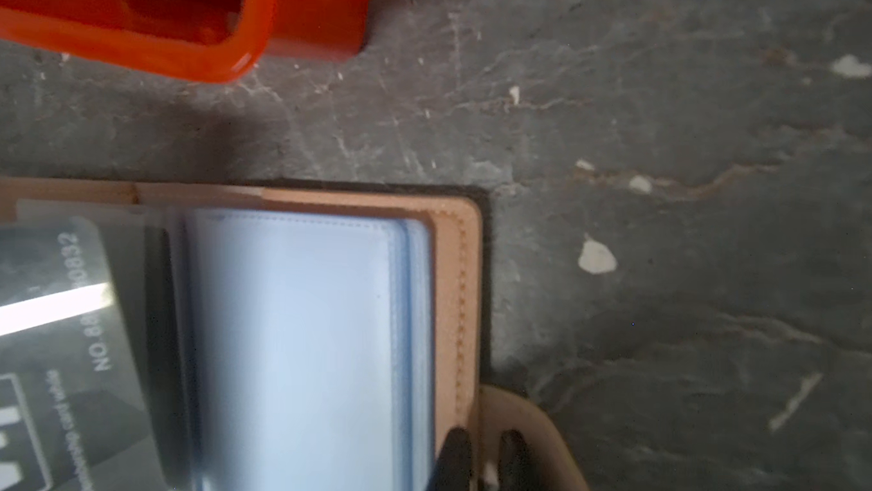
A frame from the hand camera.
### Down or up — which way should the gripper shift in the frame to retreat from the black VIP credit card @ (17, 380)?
down

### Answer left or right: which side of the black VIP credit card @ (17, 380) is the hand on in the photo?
right

